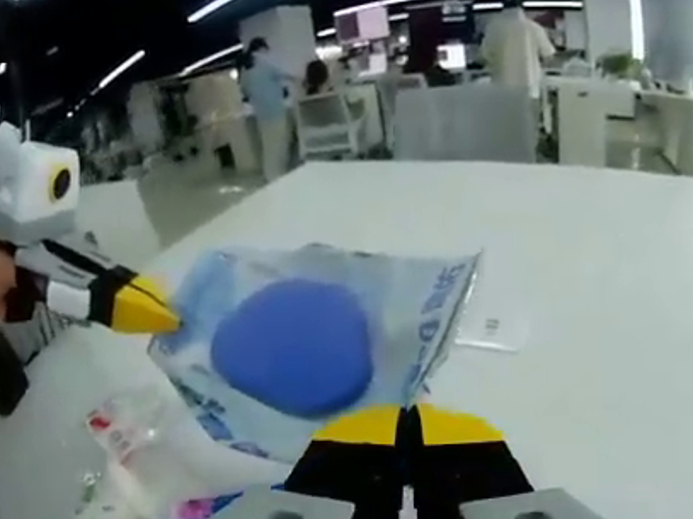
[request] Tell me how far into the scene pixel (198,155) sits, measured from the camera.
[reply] 192.3in from the camera.
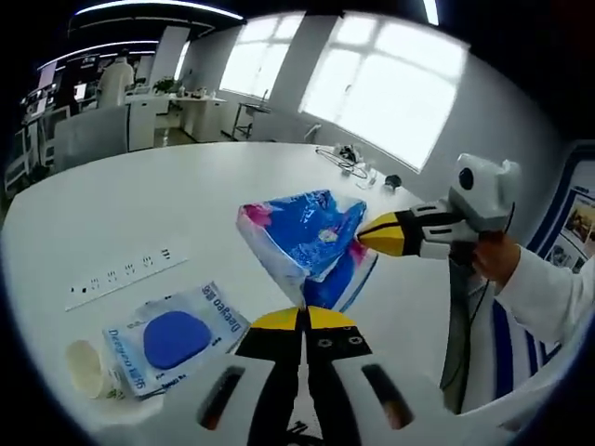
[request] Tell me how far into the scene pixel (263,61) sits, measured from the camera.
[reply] 96.7in from the camera.
